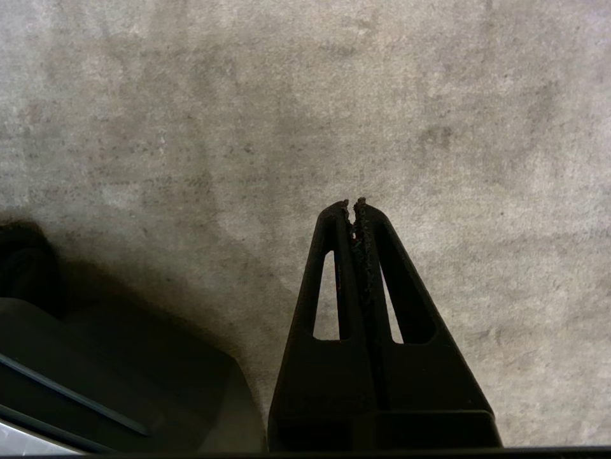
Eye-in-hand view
How far is the spot at pixel x=130, y=374 from me, looking through this camera?
(A) 30.6 cm
(B) 47.0 cm
Answer: A
Camera distance of the spot at pixel x=8, y=197?
(A) 95.3 cm
(B) 140.9 cm
(C) 43.6 cm
(D) 64.4 cm
Answer: C
Figure out the depth difference between the spot at pixel x=569, y=400 and the closer spot at pixel x=466, y=213
(A) 19.7 cm
(B) 9.4 cm
(C) 4.5 cm
(D) 41.4 cm
Answer: B
Depth to the spot at pixel x=115, y=57, please.
(A) 38.3 cm
(B) 55.1 cm
(C) 113.9 cm
(D) 79.2 cm
Answer: A
